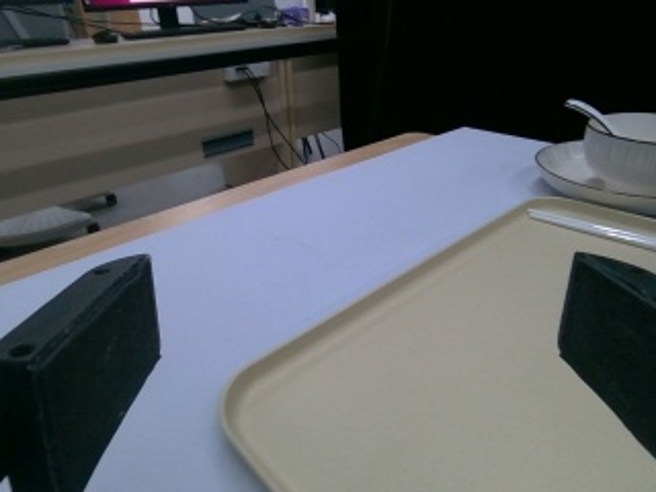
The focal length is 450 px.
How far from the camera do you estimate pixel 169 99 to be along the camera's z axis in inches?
53.50

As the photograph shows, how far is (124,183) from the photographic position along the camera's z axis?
1.368 m

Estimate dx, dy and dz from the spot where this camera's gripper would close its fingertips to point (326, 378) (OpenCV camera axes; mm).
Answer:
(-6, 67, 139)

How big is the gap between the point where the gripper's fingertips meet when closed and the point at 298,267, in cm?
25.2

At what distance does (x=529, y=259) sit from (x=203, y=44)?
43.92 inches

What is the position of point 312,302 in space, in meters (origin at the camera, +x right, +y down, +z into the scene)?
(-0.011, 0.041, 0.321)

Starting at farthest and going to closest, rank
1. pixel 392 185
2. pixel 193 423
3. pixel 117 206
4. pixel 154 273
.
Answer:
pixel 117 206, pixel 392 185, pixel 154 273, pixel 193 423

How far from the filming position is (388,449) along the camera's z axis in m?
0.211

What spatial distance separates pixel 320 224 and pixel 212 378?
21.1 centimetres

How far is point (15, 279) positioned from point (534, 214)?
1.571 ft

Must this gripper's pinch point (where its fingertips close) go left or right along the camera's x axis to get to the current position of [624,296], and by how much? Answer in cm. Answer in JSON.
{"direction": "right", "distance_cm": 4.7}

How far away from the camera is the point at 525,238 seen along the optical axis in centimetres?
38.5

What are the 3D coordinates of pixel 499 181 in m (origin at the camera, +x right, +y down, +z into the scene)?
(0.193, -0.073, 0.511)

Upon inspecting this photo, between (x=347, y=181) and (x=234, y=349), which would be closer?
(x=234, y=349)

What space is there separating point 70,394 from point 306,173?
568 millimetres

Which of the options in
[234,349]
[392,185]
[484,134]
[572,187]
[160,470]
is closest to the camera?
[160,470]

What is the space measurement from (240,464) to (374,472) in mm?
62

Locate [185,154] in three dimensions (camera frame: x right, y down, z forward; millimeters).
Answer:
(-476, -304, 1465)

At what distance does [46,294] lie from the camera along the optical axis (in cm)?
34.3

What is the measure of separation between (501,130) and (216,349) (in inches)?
36.36

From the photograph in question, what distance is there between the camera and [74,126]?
1218 mm

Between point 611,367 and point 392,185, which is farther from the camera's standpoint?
point 392,185

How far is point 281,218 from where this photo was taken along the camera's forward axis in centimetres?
45.0

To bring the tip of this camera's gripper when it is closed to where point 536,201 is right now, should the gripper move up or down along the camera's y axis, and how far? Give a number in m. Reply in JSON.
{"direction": "up", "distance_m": 0.050}

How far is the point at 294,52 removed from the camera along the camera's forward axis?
1340 mm

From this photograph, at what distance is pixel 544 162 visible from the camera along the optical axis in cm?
47.4

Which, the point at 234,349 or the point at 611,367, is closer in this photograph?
the point at 611,367
